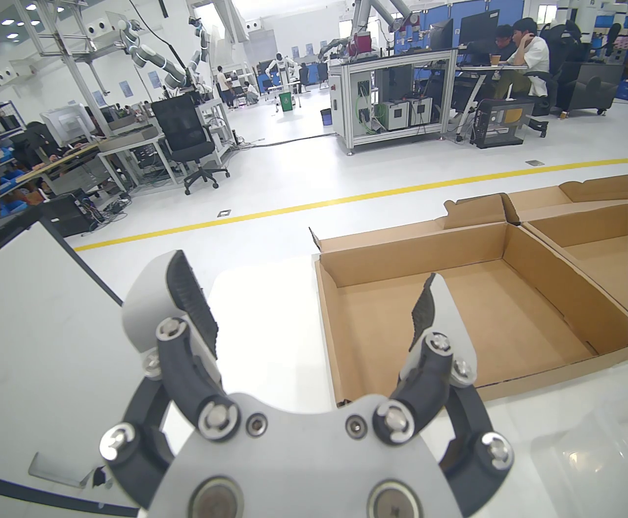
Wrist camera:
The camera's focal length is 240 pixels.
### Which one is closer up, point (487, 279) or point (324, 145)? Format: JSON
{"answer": "point (487, 279)"}

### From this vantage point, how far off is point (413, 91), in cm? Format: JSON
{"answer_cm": 288}

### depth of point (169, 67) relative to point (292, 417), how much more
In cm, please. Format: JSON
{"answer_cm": 256}

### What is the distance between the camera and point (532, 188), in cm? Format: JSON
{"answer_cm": 176}

